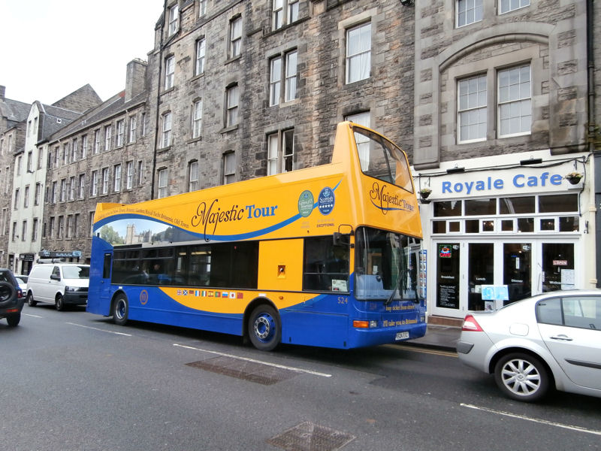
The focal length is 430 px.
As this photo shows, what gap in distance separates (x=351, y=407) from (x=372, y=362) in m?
2.94

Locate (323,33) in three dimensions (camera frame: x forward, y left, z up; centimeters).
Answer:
(1714, -91, 761)

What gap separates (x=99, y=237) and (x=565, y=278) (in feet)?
46.1

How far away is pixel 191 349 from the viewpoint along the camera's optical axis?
9.21m

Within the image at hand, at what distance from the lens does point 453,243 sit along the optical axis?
13016 mm

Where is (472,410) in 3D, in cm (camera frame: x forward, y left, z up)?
(531, -211, -226)

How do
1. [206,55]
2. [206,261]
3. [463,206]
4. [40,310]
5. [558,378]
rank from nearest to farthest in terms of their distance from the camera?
[558,378] → [206,261] → [463,206] → [40,310] → [206,55]

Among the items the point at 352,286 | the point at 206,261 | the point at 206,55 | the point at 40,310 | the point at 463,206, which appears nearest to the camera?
the point at 352,286

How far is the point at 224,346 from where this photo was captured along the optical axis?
9.55m

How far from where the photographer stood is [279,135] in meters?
18.3

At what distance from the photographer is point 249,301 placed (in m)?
9.19

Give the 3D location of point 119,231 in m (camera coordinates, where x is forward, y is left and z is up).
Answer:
(13.68, 5.74, -0.20)

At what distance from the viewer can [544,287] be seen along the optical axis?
36.8 feet

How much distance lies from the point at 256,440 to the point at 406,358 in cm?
506

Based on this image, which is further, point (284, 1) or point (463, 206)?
point (284, 1)

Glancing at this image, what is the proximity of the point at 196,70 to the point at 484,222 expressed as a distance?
1808 centimetres

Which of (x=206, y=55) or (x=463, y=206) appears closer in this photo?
(x=463, y=206)

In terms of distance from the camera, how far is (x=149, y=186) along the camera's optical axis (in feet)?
85.2

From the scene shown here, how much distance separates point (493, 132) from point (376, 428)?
403 inches

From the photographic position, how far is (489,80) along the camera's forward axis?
12539 mm

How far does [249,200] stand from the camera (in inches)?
379

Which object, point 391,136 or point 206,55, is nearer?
point 391,136

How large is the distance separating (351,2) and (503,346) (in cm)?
1461
